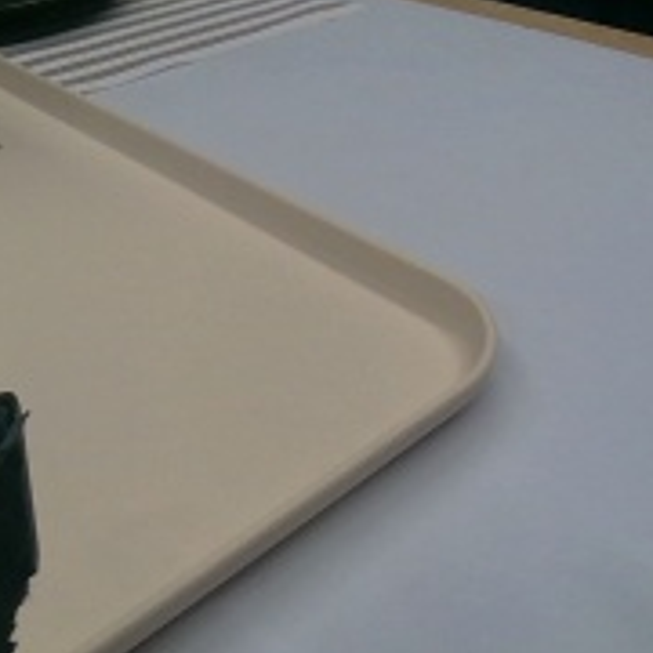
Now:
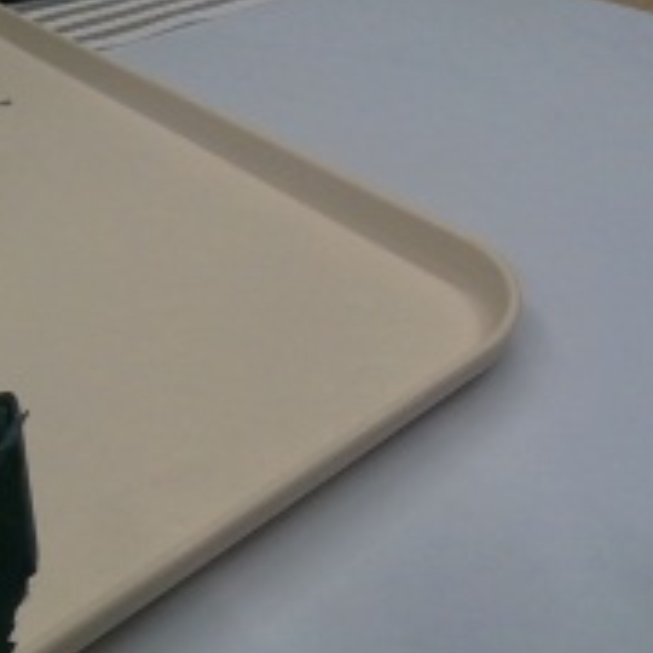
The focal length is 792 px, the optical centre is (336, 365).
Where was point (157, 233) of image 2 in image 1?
[145, 276]
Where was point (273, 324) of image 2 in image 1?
[259, 364]
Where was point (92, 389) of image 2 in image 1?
[83, 432]
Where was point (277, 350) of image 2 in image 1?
[263, 389]
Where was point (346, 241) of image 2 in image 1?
[329, 281]
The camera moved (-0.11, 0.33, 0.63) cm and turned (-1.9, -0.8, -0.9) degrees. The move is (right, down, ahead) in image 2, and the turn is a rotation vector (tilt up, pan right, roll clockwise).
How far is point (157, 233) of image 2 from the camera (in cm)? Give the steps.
In image 1: (145, 276)
Lens distortion: small
Corrected for the turn = (145, 276) rotated by (1.9, 0.8, 0.9) degrees = (157, 247)
Shift in y = 247 - 233 = 14 px
Pixels from centre = 247 - 365 = -118 px
Depth = (focal length * move down - pixels from centre * move ahead) / shift = (792 * 0.33 - (-118) * 0.63) / 14 = (261.36 - (-74.34)) / 14 = 335.7 / 14 = 24.0 cm
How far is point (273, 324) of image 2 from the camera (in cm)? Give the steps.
In image 1: (259, 364)
Lens distortion: small
Corrected for the turn = (259, 364) rotated by (1.9, 0.8, 0.9) degrees = (270, 337)
Shift in y = 337 - 324 = 13 px
Pixels from centre = 337 - 365 = -28 px
Depth = (focal length * move down - pixels from centre * move ahead) / shift = (792 * 0.33 - (-28) * 0.63) / 13 = (261.36 - (-17.64)) / 13 = 279 / 13 = 21.5 cm
